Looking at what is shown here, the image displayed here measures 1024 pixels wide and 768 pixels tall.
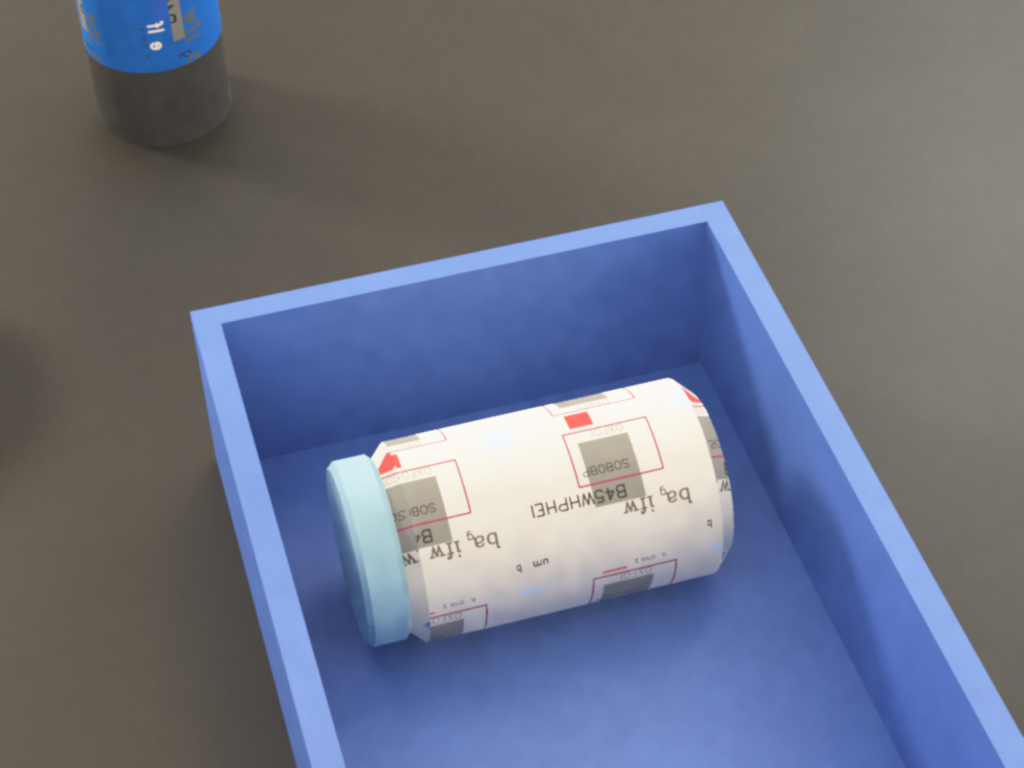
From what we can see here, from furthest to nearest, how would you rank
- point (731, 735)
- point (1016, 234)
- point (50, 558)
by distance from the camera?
point (1016, 234)
point (50, 558)
point (731, 735)

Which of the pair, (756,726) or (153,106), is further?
(153,106)

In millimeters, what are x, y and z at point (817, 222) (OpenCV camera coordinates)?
(128, -68, 909)

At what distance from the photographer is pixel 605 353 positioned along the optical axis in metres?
0.828

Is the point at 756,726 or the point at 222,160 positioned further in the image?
the point at 222,160

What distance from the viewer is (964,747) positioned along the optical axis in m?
0.650

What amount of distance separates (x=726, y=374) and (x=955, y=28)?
0.278 meters

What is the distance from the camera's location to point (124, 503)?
0.805 m

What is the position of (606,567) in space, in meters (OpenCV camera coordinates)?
(0.031, 0.061, 0.722)

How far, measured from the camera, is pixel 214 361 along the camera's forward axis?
75.0cm

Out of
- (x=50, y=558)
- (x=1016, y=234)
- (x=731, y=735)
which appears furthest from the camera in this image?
(x=1016, y=234)

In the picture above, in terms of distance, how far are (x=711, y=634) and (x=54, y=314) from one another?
309 mm

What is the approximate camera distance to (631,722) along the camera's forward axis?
724 millimetres

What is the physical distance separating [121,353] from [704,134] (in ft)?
0.900

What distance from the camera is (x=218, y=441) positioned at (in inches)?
30.27

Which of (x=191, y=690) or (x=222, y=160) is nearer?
(x=191, y=690)

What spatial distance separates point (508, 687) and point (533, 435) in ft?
0.286

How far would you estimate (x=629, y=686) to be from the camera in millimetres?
735

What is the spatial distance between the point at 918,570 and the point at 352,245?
32.3cm

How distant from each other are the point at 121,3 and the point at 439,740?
1.182 feet

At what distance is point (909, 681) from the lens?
686 millimetres

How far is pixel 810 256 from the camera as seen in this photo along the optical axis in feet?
2.931

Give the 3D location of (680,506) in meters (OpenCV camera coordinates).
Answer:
(0.056, 0.041, 0.720)
